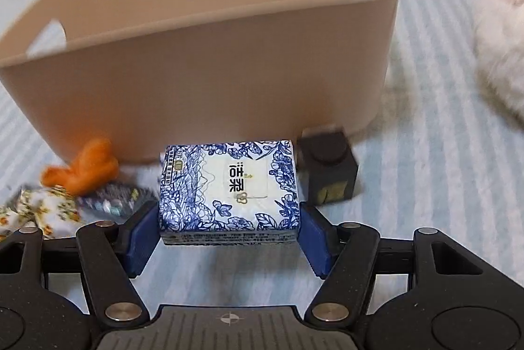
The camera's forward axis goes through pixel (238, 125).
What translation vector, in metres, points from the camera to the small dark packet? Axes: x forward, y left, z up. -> (0.216, 0.074, -0.045)
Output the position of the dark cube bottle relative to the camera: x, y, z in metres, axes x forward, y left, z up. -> (0.197, -0.056, -0.024)
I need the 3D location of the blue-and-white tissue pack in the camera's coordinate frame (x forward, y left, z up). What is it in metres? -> (0.126, 0.000, -0.022)
